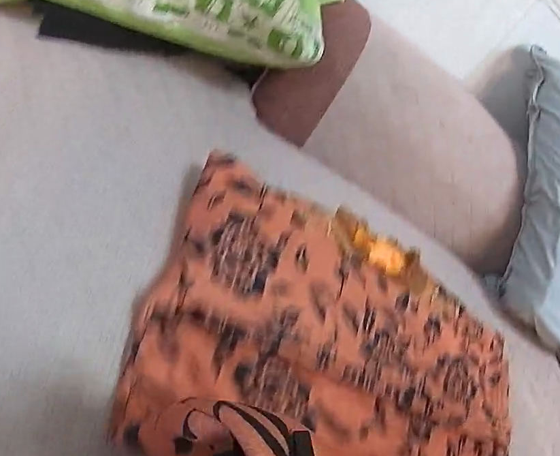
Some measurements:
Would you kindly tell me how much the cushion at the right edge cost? I'm sorry, but the photo can't tell me what it cost.
Is pixel (x=554, y=69) in excess of 1000 millimeters from the lens? Write 1 for yes and 0 for no. 0
How much more distant from the viewpoint is pixel (x=40, y=120) than pixel (x=339, y=423)? In millimeters, please. Roughly 50 millimeters.
Camera-to-pink bolster near (x=418, y=168) range? In millimeters, please. Roughly 674 millimeters.
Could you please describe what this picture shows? A slightly blurry view shows an orange cloth item with a dark floral pattern lying on a pale grey upholstered surface, with cushions and a green and white patterned item around it.
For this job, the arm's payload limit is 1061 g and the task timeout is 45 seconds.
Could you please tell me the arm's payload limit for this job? It is 1061 g.
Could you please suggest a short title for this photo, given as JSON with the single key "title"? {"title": "Orange Floral Fabric on a Grey Sofa"}
i need the depth for pixel (x=426, y=149)
In millimeters, please. Roughly 664 millimeters.
